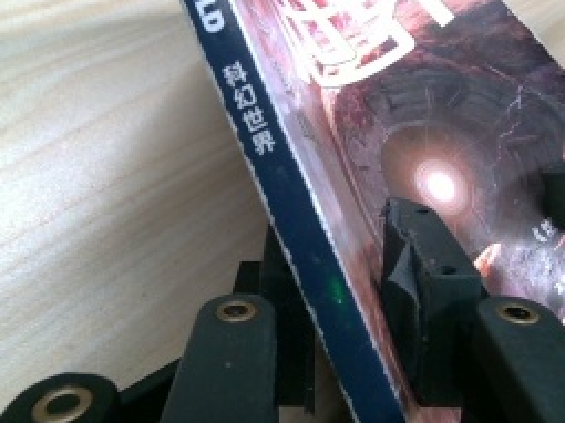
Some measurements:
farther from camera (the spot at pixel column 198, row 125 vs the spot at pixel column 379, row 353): The spot at pixel column 198, row 125.
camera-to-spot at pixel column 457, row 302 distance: 3.1 inches.
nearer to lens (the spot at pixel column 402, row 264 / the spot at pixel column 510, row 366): The spot at pixel column 510, row 366.
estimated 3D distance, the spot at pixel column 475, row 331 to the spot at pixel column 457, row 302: 0.3 inches.
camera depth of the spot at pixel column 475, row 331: 2.8 inches.
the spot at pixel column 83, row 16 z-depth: 6.5 inches.
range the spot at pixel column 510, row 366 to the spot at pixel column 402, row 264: 1.2 inches.
